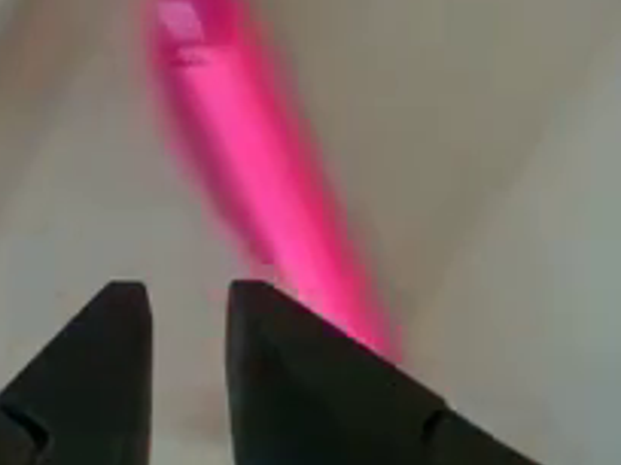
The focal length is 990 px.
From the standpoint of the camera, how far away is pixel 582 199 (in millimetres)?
184

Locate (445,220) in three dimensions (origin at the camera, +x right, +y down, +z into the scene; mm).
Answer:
(22, -2, 173)

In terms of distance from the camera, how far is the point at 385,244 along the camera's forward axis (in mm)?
170

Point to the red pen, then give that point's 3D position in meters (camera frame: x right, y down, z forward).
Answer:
(263, 156), at (-0.008, -0.012, 0.149)

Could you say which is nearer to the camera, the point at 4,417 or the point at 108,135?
the point at 4,417

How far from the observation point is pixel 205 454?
175 mm

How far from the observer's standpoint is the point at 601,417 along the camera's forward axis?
214mm

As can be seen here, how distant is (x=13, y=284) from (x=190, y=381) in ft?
0.12

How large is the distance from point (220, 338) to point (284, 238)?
0.068 ft

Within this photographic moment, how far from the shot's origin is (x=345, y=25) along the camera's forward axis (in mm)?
148

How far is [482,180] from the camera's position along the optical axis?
0.566 ft

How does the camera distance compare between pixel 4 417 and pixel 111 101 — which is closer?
pixel 4 417

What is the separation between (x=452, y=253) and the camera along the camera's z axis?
0.18m

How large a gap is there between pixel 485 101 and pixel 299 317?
0.259 feet

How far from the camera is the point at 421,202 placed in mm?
169

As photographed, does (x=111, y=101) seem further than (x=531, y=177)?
No

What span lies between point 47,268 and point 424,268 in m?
0.07

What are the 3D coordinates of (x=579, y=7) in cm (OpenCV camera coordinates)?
(4.1, -3.6, 16.4)
